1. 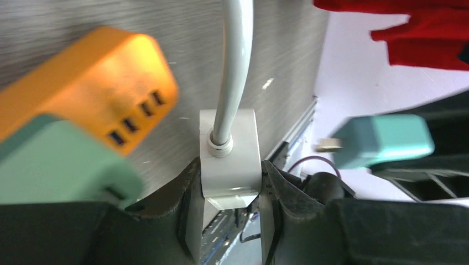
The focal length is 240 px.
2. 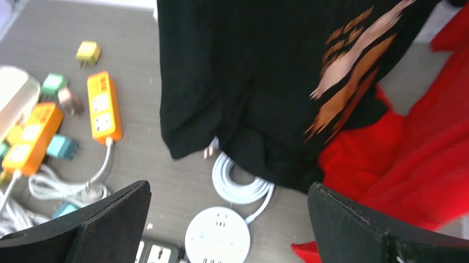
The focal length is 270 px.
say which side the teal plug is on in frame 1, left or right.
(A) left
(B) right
(B)

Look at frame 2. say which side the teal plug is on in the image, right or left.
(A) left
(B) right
(A)

